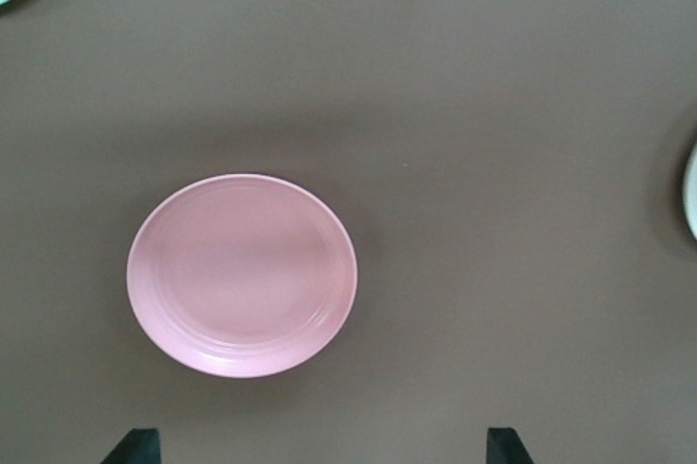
[request] Is the width of the pink plate located at (242, 276) over 20 inches?
[reply] no
[request] which way would the pink plate located at (242, 276) have to go, left or right, to be in the middle of the frame horizontally?
[reply] right
